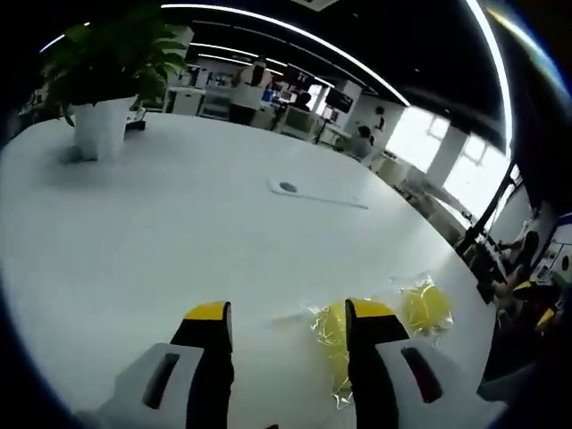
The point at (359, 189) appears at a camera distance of 61.5 centimeters.
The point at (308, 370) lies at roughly 13.1 centimeters from the camera.
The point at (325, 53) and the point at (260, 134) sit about 513.6 centimeters from each other.
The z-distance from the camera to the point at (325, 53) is 370.3 centimeters.
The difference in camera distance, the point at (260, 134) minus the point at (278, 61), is -385.0 centimeters.
